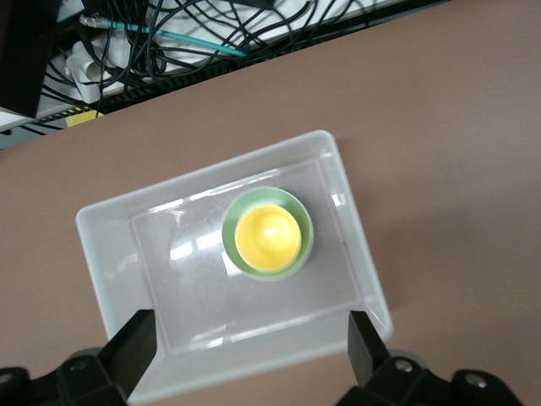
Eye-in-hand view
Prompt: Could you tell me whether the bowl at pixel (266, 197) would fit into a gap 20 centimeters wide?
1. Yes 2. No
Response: 1

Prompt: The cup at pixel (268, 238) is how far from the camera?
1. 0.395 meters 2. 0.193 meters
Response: 1

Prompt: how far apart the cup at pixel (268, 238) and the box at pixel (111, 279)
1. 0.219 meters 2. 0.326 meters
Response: 1

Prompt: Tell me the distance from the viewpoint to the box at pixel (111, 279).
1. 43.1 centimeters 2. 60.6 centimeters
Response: 1

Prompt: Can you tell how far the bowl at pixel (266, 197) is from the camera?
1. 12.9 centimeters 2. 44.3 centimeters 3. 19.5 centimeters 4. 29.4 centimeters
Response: 2

